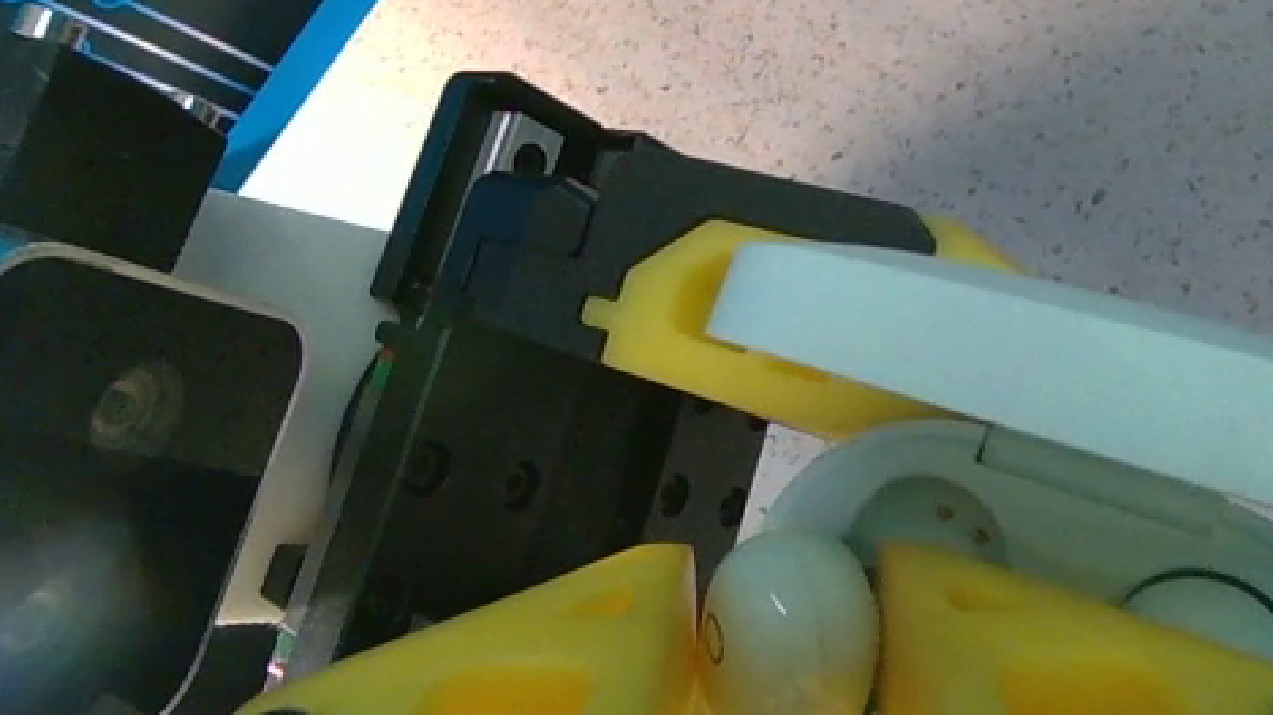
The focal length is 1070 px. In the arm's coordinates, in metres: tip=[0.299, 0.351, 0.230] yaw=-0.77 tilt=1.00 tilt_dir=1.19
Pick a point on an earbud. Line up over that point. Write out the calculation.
Earbud: pixel (790, 651)
Spot straight below the gripper: (786, 599)
Gap right in the picture ≈ 0.005 m
Gap up in the picture ≈ -0.005 m
Picture right, in the arm's axes = (cos(yaw), sin(yaw)) = (cos(-0.77), sin(-0.77)) = (0.718, -0.696)
Picture up, in the arm's axes = (-sin(yaw), cos(yaw)) = (0.696, 0.718)
Move = gap right * picture right + gap up * picture up = 0.005 * (0.718, -0.696) + (-0.005) * (0.696, 0.718) = (0.000, -0.007) m
New position = tip + move = (0.299, 0.351) + (0.000, -0.007) = (0.299, 0.344) m
Distance to move = sqrt(0.000^2 + (-0.007)^2) = 0.007 m
Lined up before the move (within 0.02 m)? 0.007 < 0.02, so yes
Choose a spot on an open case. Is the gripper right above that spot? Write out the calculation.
Open case: pixel (1122, 384)
Spot straight below the gripper: (786, 599)
Gap right in the picture ≈ 0.036 m
Gap up in the picture ≈ 0.009 m
Picture right, in the arm's axes = (cos(yaw), sin(yaw)) = (cos(-0.77), sin(-0.77)) = (0.718, -0.696)
Picture up, in the arm's axes = (-sin(yaw), cos(yaw)) = (0.696, 0.718)
Move = gap right * picture right + gap up * picture up = 0.036 * (0.718, -0.696) + 0.009 * (0.696, 0.718) = (0.032, -0.019) m
New position = tip + move = (0.299, 0.351) + (0.032, -0.019) = (0.331, 0.332) m
Distance to move = sqrt(0.032^2 + (-0.019)^2) = 0.037 m
Lined up (within 0.02 m)? 0.037 >= 0.02, so no
